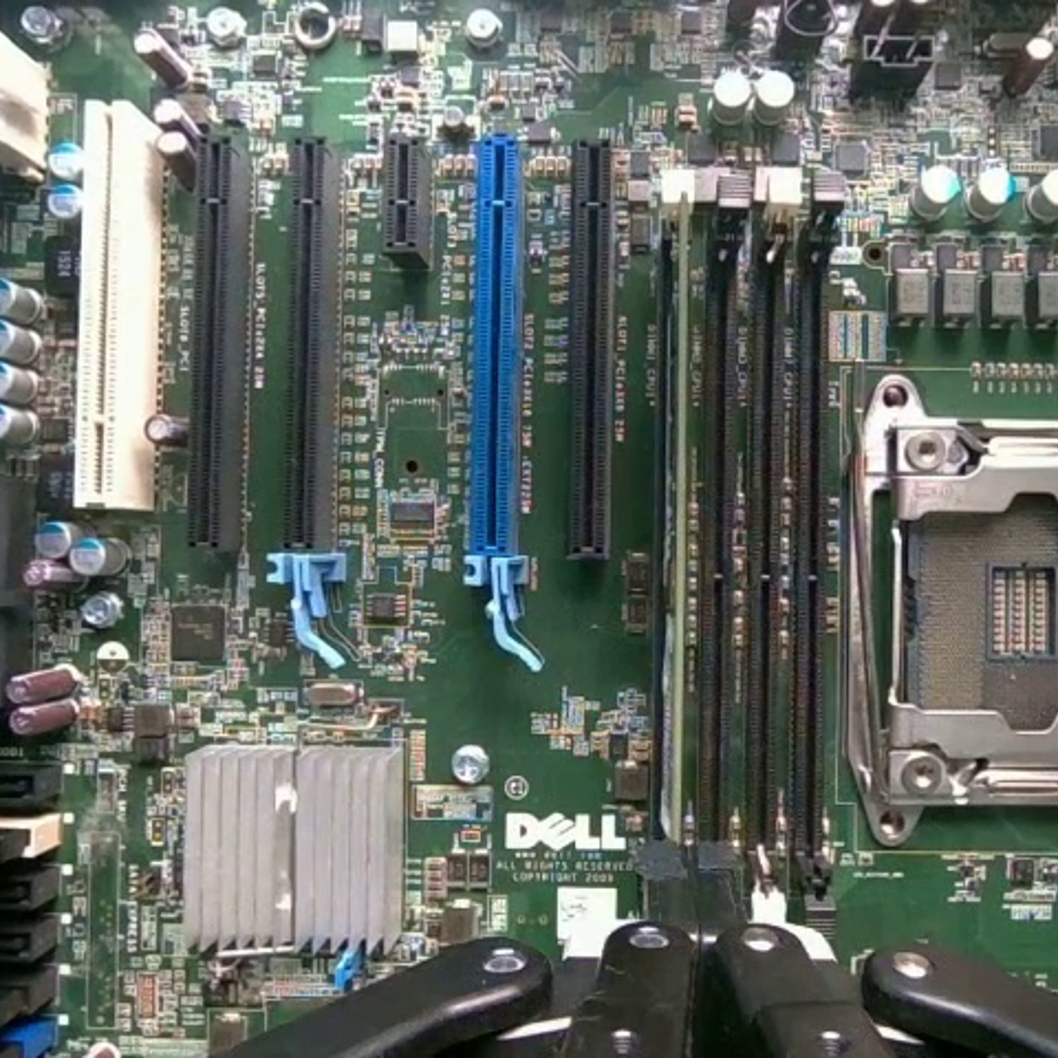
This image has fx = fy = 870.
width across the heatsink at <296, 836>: 0.046 m
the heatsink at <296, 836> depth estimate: 0.185 m
